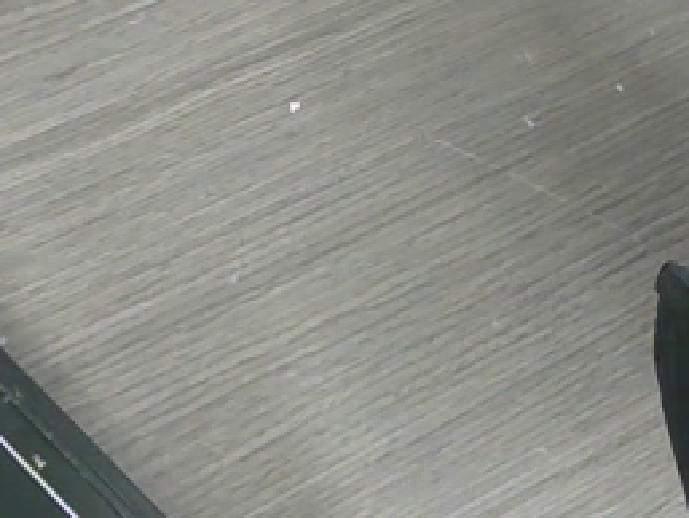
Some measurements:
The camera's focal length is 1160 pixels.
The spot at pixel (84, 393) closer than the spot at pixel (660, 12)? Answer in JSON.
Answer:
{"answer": true}
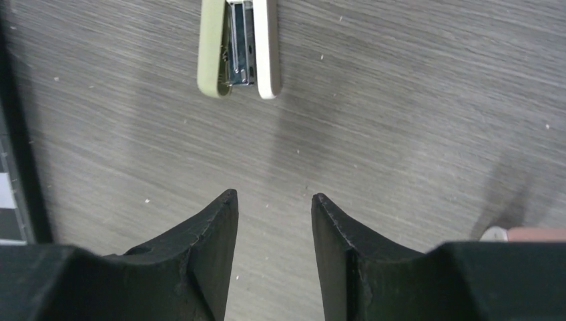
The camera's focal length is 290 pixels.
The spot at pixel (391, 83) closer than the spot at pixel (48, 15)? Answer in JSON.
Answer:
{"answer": true}
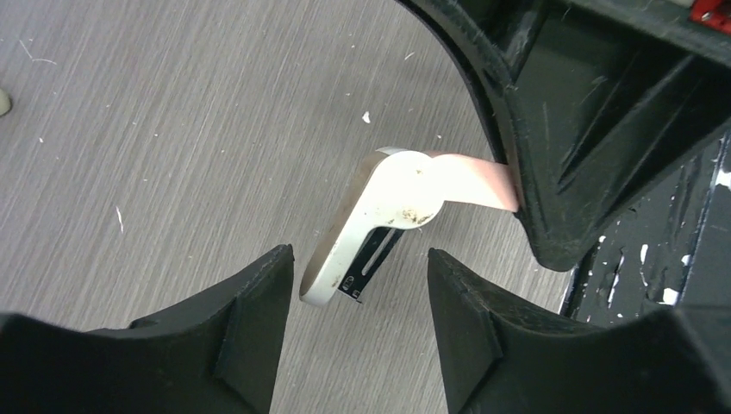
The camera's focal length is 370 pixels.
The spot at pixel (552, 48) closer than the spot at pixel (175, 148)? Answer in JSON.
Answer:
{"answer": true}
